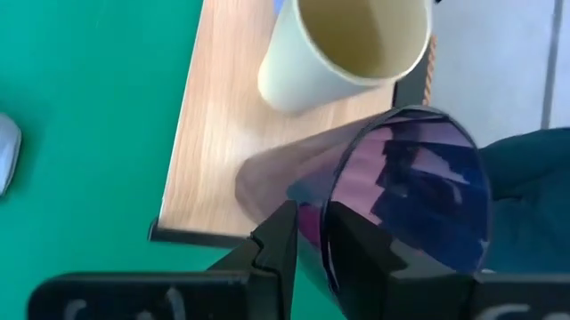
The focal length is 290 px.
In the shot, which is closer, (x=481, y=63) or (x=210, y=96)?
(x=210, y=96)

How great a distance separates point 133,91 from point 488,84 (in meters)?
1.610

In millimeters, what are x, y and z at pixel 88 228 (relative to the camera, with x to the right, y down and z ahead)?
(-255, 84, 366)

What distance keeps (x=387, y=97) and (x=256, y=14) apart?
0.169 m

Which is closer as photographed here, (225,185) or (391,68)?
(391,68)

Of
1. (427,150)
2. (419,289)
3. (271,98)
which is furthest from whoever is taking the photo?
(271,98)

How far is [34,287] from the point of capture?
0.346 meters

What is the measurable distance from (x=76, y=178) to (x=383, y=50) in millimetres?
386

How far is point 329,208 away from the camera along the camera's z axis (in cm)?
9.8

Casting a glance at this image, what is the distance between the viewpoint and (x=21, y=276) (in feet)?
1.123

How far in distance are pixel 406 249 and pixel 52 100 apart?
443mm

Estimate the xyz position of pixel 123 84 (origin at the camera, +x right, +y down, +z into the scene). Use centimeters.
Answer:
(-22.0, -10.5, 38.3)

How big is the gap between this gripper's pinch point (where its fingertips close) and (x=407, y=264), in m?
0.051

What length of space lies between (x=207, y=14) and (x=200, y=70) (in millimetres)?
56

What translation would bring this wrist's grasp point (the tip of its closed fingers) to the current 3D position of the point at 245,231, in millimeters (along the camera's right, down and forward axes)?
(-50, 46, 162)

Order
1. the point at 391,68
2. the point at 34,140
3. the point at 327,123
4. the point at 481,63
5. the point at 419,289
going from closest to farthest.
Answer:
the point at 419,289
the point at 391,68
the point at 327,123
the point at 34,140
the point at 481,63

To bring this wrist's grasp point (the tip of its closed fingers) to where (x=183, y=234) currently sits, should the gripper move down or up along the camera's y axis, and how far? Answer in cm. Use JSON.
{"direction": "down", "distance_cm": 3.9}

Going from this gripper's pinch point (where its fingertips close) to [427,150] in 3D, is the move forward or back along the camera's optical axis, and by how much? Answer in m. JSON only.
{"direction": "forward", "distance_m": 0.025}

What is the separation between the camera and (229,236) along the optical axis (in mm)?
257

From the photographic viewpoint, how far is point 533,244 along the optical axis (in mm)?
575

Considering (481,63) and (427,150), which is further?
(481,63)

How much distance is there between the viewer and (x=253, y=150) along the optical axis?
279 millimetres

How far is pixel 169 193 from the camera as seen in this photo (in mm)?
254

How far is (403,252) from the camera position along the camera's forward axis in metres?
0.066

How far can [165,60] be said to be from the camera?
40.2 cm

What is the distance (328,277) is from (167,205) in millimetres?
201

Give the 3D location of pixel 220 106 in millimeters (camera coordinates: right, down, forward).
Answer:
(-63, -53, 271)
